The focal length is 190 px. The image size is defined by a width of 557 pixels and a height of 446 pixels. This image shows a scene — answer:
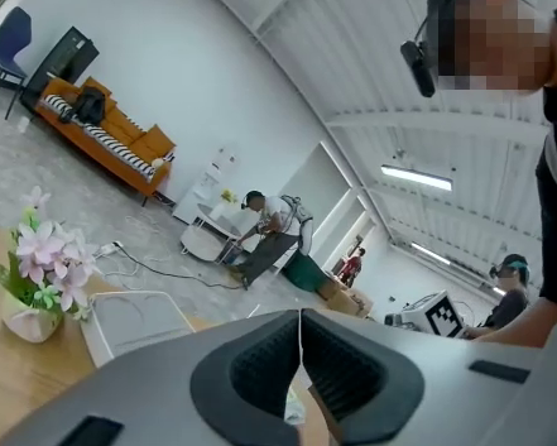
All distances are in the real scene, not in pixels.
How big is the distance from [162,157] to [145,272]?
1760 mm

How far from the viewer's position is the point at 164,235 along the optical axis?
6.178 ft

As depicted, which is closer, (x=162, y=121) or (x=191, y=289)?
(x=191, y=289)

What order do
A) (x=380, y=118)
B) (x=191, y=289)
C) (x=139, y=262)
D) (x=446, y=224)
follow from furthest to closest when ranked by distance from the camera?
(x=446, y=224) → (x=380, y=118) → (x=191, y=289) → (x=139, y=262)

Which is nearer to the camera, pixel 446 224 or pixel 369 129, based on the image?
pixel 369 129

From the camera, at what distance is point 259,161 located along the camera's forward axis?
3085mm

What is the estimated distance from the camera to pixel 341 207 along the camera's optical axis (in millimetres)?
4536

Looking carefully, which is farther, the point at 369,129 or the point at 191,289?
the point at 369,129

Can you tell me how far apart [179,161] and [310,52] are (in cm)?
242.5

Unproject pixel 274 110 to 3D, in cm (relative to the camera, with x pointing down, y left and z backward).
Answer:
(-185.1, 9.3, -286.5)

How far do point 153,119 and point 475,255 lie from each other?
673.3 centimetres

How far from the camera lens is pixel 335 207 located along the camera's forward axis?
4459 mm

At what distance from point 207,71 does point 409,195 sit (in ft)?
13.959

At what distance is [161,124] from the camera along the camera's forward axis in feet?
7.383

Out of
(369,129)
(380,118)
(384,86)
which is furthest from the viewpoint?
(369,129)

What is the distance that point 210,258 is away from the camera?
1980 mm

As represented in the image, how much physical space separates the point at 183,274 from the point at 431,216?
462.0 cm

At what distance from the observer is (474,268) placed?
3381mm

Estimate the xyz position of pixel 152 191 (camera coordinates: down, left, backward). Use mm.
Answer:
(-360, 1475, -2021)

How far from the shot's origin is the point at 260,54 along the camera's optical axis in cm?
239.7

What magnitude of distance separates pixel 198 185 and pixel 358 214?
4198mm

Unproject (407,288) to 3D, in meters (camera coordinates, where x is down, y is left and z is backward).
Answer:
(1.844, -3.504, -4.372)

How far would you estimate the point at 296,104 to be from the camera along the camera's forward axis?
297.8cm
